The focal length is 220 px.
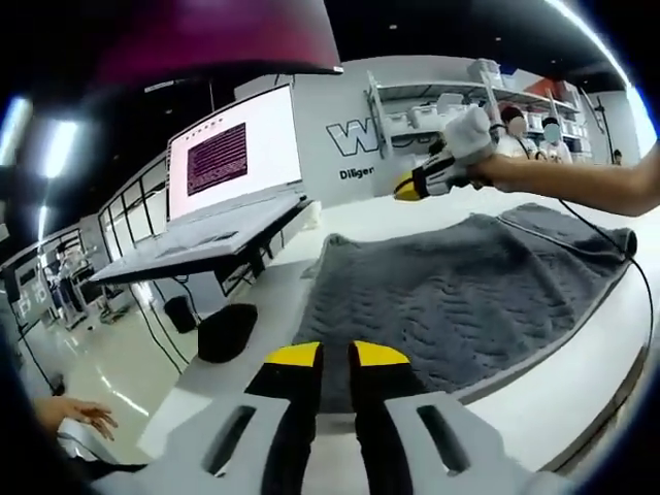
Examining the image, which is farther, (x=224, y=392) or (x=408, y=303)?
(x=408, y=303)

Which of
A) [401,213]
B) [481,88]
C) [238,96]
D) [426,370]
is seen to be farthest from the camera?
[238,96]

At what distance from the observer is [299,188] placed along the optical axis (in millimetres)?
351

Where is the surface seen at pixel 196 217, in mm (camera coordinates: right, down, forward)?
(-285, -63, 387)

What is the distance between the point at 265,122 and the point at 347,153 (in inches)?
97.83

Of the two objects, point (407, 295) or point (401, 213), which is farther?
point (401, 213)

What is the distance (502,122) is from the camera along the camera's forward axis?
1.65 metres

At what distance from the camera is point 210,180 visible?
37.9cm

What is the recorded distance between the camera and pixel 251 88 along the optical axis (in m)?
2.21

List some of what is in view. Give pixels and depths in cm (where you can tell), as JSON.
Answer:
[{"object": "white table", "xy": [578, 382]}, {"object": "grey towel", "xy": [465, 298], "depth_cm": 18.7}]

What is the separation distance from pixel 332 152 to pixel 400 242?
8.371 feet

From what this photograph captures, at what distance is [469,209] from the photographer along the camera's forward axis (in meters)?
0.49

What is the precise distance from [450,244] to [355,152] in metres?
2.60

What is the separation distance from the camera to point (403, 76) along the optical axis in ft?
7.16

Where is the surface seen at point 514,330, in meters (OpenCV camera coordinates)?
(0.148, 0.068, 0.125)

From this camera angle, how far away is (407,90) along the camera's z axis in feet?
6.29

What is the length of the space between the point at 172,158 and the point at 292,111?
323mm

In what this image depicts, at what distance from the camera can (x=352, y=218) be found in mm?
721
